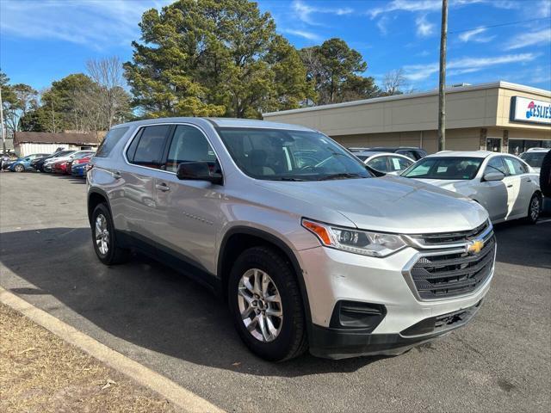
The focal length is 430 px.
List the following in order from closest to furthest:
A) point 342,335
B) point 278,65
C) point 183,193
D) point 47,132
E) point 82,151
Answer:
1. point 342,335
2. point 183,193
3. point 82,151
4. point 278,65
5. point 47,132

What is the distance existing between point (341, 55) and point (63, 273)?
186ft

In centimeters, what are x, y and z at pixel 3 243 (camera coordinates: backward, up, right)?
(-720, -63, -456)

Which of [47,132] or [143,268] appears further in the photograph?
[47,132]

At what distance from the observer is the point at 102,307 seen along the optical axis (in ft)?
14.3

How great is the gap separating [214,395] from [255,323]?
65 centimetres

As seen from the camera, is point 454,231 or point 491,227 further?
point 491,227

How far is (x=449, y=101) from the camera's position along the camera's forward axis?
2347 centimetres

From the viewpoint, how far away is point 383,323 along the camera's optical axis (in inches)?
108

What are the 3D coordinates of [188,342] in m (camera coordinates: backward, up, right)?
(-3.64, -1.16, -0.74)

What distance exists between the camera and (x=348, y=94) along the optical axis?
5562 cm

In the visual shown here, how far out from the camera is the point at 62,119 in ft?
257

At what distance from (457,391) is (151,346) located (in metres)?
2.37

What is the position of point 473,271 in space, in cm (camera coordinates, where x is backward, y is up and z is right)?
(-306, -46, 141)

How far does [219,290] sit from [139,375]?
3.17 feet

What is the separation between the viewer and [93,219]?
6090mm

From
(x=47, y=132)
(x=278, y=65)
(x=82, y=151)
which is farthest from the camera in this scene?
(x=47, y=132)

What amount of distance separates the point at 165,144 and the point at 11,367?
2539 mm

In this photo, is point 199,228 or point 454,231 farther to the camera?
point 199,228

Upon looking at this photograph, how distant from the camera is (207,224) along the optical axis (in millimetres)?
3695

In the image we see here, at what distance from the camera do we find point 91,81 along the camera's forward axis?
176ft

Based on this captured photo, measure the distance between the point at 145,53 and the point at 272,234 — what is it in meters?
44.3

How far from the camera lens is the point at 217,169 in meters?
3.76
